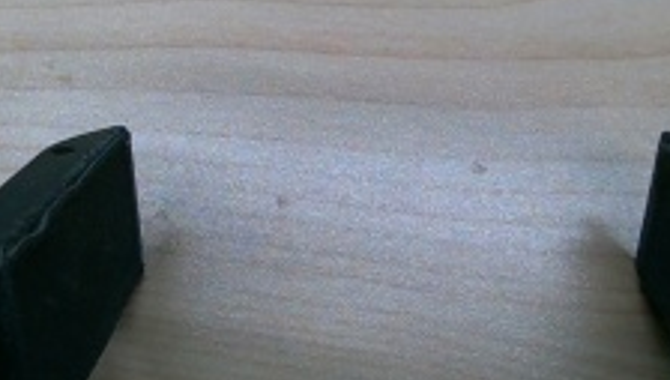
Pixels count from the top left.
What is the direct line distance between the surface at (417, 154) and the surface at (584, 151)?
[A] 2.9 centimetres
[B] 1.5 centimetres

[A]

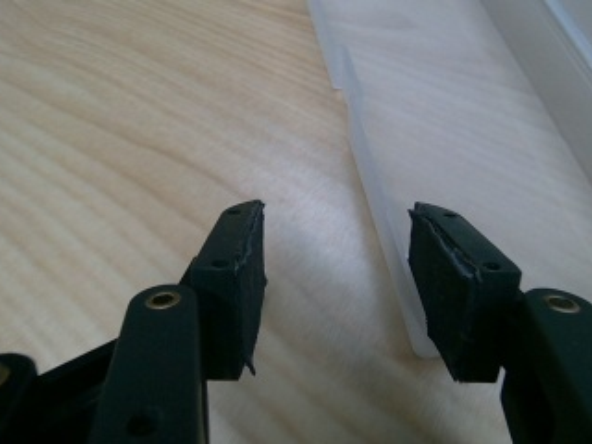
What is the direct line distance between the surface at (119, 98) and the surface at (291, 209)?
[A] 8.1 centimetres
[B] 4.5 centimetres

[A]

